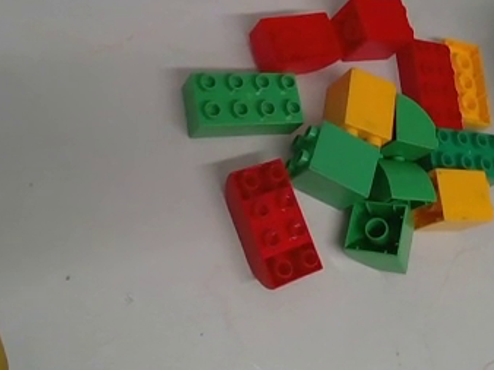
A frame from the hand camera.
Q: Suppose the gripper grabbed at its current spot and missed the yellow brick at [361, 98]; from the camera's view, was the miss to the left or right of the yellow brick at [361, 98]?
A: Left
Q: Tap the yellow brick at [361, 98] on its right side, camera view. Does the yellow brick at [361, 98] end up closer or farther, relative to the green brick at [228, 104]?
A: Closer
